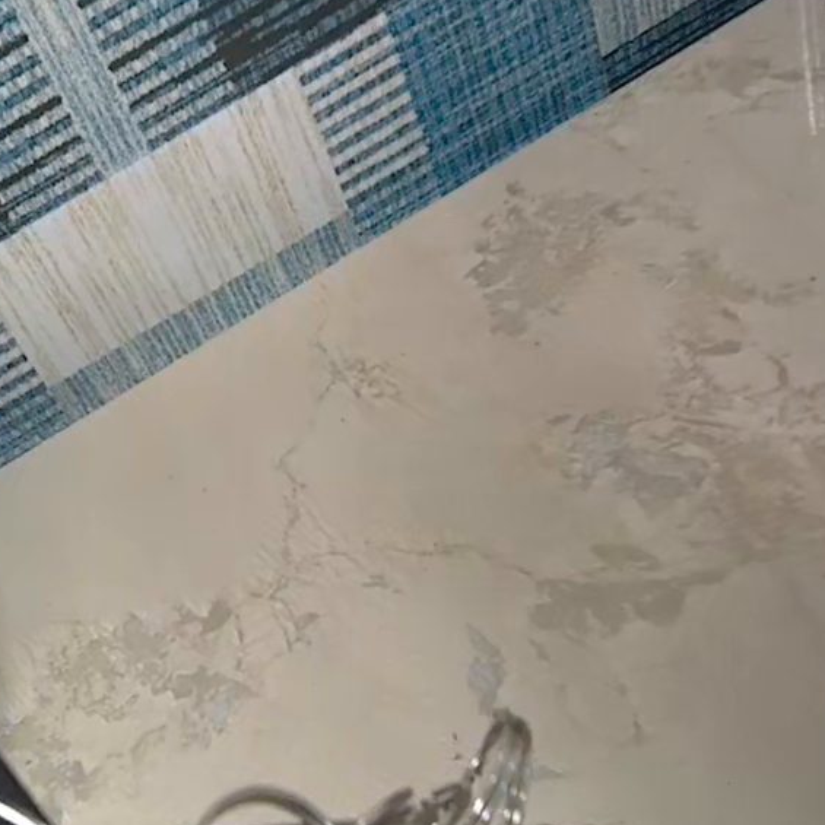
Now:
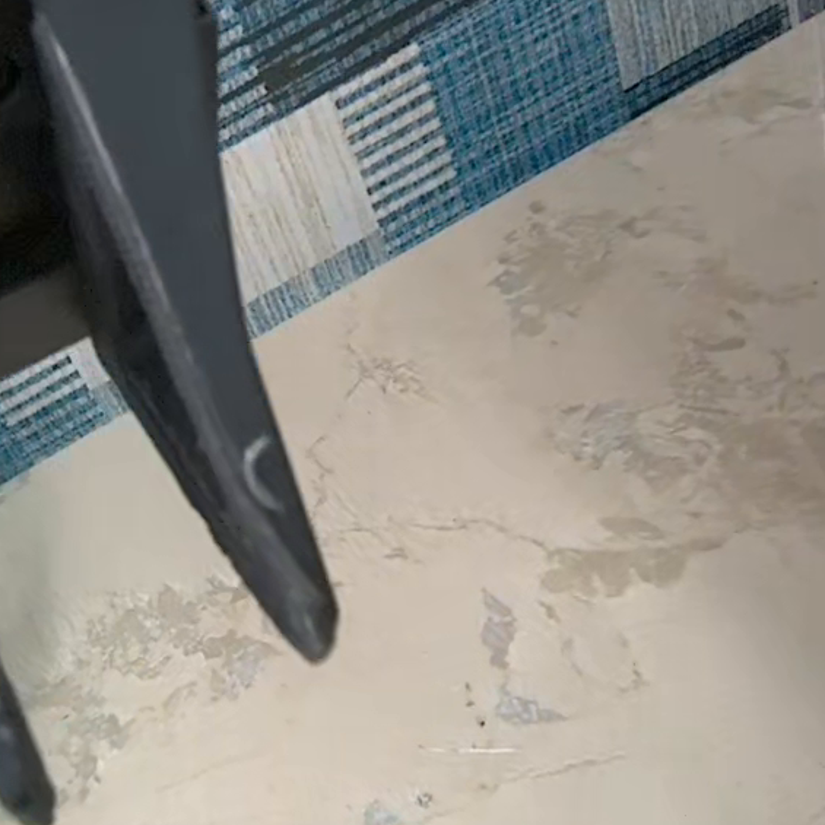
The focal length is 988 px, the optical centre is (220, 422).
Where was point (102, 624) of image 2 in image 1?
[65, 656]
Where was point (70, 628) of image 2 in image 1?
[31, 660]
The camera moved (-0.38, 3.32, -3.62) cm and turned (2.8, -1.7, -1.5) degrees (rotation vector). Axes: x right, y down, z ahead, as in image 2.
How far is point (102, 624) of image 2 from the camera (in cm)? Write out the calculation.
In image 1: (65, 656)
Lens distortion: small, but non-square pixels can throw off triangulation
Estimated depth ≈ 55.1 cm
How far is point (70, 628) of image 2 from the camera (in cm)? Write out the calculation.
In image 1: (31, 660)
Lens distortion: small, but non-square pixels can throw off triangulation
Estimated depth ≈ 56.1 cm
